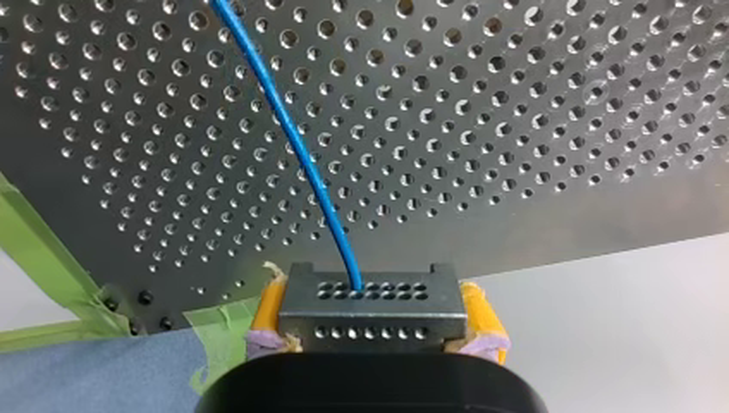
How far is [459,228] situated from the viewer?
330 millimetres

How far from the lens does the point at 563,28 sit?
0.24 meters

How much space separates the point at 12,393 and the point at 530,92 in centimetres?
53.6

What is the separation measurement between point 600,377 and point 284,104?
35.4cm

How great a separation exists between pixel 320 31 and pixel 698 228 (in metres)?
0.26

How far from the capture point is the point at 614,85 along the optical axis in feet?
0.86

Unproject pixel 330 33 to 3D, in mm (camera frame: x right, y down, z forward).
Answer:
(-17, -91, 253)

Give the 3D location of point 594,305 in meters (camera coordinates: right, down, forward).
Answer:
(0.167, 0.062, 0.381)

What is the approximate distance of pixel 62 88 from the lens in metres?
0.27

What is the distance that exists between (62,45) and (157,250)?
0.464 feet

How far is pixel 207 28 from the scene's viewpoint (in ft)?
0.82

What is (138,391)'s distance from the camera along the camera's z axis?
50.3 centimetres

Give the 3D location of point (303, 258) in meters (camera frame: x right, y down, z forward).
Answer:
(-0.042, 0.025, 0.346)

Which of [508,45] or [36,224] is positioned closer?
[508,45]

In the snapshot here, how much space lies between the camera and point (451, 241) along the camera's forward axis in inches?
13.21

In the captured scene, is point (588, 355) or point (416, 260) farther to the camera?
point (588, 355)

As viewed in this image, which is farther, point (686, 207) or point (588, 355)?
point (588, 355)

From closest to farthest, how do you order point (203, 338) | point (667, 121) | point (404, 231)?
point (667, 121)
point (404, 231)
point (203, 338)

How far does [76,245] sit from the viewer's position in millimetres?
350

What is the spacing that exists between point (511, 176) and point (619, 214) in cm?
7.5

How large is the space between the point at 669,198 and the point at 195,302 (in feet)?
1.06

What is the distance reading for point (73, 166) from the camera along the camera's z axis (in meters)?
0.31

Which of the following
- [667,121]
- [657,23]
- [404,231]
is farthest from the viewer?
[404,231]
